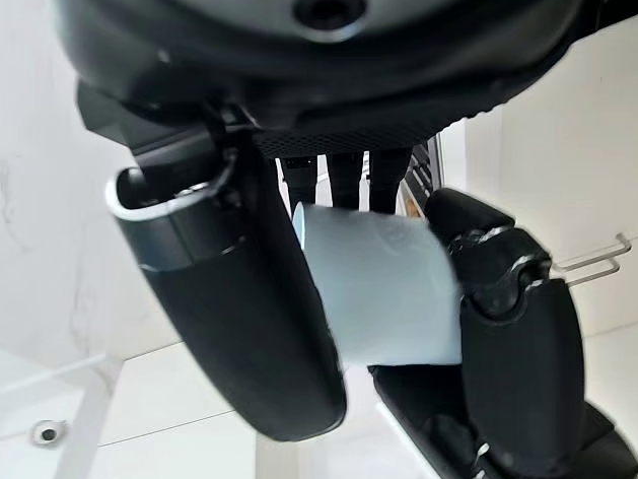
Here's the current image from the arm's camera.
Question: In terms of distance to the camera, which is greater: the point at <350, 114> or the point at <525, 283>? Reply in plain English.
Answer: The point at <525, 283> is further.

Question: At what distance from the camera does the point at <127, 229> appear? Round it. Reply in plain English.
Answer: Close to 7cm.

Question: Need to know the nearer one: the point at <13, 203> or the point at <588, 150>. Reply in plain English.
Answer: the point at <588, 150>

